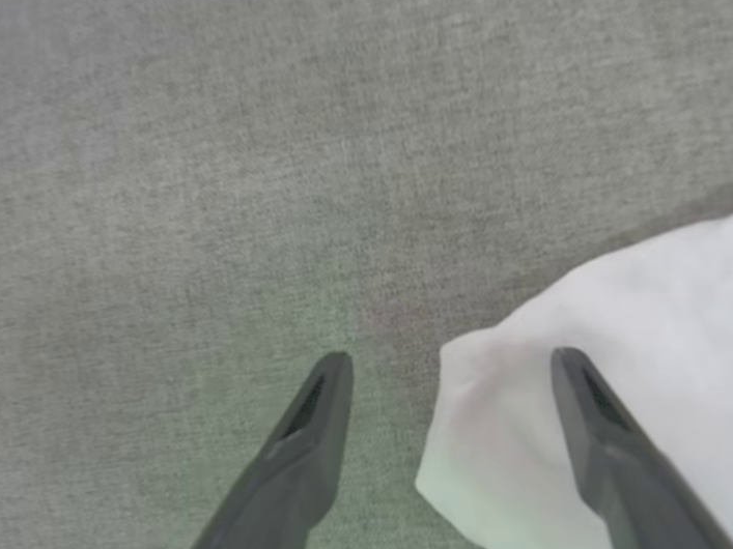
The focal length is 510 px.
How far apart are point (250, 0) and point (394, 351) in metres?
0.097

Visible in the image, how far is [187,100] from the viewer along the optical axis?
0.142 m

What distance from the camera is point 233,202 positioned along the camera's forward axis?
5.46 inches

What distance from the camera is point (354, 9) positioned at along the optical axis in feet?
0.427

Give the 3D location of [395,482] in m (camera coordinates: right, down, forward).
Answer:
(0.007, 0.051, 0.125)

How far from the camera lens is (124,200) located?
147 mm

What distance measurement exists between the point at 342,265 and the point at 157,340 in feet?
0.176

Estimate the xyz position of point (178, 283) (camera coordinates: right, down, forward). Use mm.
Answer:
(-48, 2, 142)

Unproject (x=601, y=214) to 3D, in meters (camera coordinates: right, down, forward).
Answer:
(0.056, -0.015, 0.115)

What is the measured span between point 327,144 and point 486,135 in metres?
0.040

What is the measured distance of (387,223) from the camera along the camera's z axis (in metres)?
0.128

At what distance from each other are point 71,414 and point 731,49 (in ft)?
0.628

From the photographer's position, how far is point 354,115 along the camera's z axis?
13.0 centimetres

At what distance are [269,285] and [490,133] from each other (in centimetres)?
6.8

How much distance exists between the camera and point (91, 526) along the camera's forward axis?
14.7cm

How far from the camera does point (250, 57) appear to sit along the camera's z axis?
138 millimetres

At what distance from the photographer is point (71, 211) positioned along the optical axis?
5.90 inches
